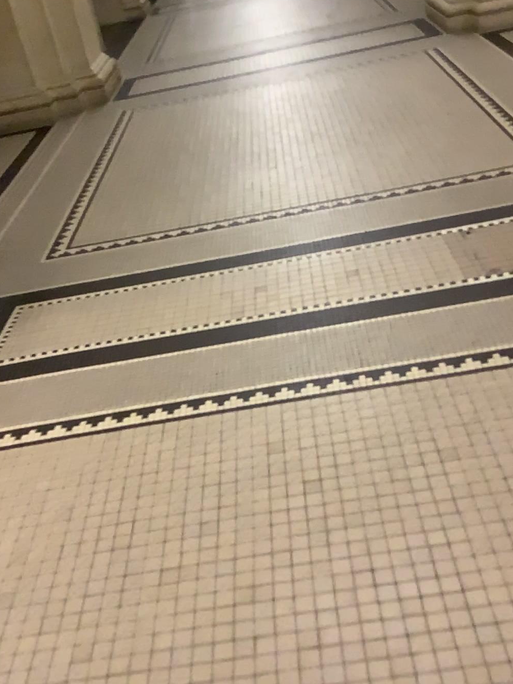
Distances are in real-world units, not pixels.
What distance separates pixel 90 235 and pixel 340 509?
232cm

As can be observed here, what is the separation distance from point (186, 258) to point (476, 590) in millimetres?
2074

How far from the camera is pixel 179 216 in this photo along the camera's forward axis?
153 inches

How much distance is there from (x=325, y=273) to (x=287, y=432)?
973mm

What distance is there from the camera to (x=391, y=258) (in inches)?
122

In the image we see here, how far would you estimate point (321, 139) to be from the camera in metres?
4.47

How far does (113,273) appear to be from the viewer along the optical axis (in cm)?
344

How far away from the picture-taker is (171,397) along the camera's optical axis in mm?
2552

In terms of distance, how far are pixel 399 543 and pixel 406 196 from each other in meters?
2.08

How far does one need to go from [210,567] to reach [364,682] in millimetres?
463

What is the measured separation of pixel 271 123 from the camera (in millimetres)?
4888

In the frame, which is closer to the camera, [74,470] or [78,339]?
[74,470]

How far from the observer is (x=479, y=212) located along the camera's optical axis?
10.8 feet

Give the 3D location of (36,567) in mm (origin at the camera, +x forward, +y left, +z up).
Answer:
(2016, 535, -544)

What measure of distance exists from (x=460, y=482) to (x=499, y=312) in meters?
0.80

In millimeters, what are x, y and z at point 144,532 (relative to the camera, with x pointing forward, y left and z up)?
(2055, 278, -470)

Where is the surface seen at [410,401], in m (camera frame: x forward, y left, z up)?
(2.31, -0.43, -0.17)

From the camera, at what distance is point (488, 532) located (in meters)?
1.84

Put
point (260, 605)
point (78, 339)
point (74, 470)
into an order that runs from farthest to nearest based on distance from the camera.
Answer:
point (78, 339)
point (74, 470)
point (260, 605)

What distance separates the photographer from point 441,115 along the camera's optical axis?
14.5ft

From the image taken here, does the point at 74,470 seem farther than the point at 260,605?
Yes

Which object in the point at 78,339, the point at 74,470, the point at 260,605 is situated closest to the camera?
the point at 260,605
